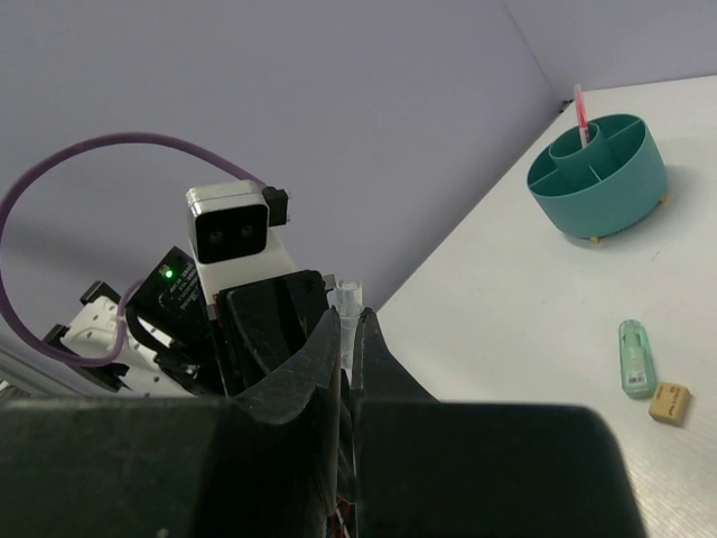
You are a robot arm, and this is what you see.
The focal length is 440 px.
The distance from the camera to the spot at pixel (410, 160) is 32.8 inches.
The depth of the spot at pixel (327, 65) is 28.9 inches.
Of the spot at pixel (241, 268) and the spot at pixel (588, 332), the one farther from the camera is the spot at pixel (588, 332).
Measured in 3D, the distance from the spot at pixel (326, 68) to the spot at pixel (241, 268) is 22.8 inches.
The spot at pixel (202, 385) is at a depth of 13.8 inches.
